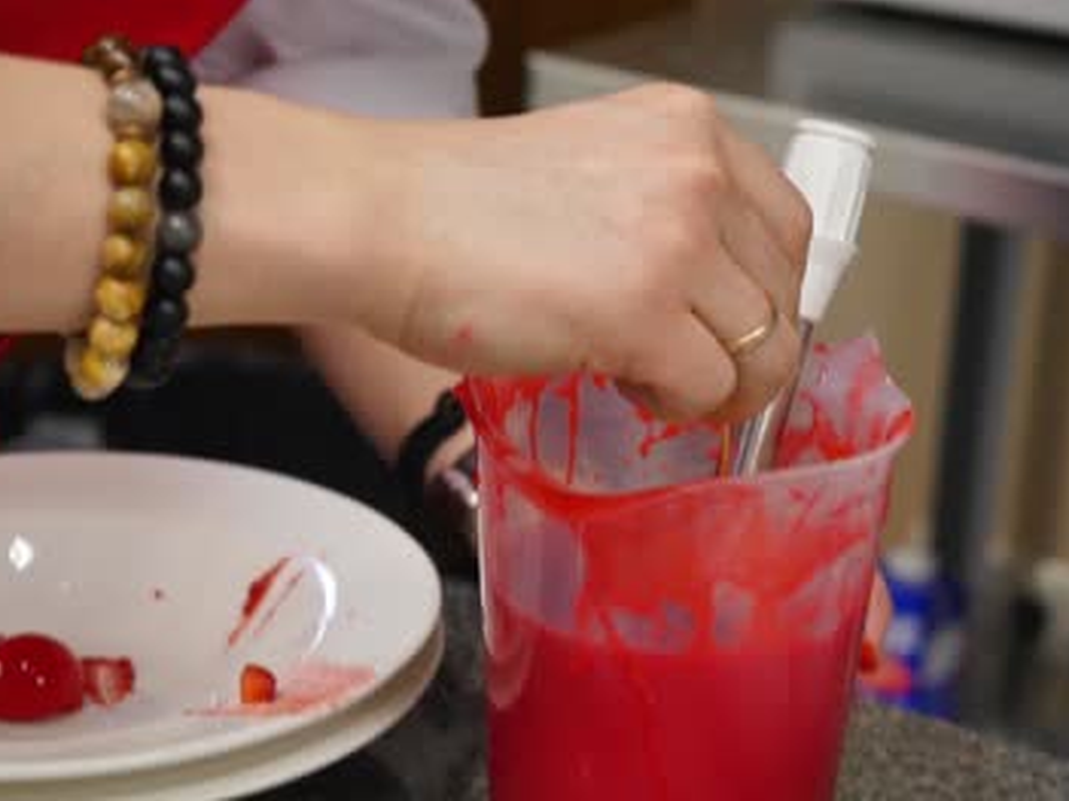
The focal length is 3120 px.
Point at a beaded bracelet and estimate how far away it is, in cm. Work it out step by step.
Pixel: (126, 226)
Endpoints: (105, 397), (132, 50)
Size in pixels = √((132 − 105)² + (397 − 50)²) = 348 px
Physical size ≈ 7.1 cm
Depth = focal length × physical size ÷ size in pixels = 3120 × 7.1 ÷ 348 = 63.7 cm
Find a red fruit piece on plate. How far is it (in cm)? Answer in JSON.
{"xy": [28, 680], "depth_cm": 71.9}
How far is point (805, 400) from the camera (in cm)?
69.1
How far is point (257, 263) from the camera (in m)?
0.643
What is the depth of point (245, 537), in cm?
78.2
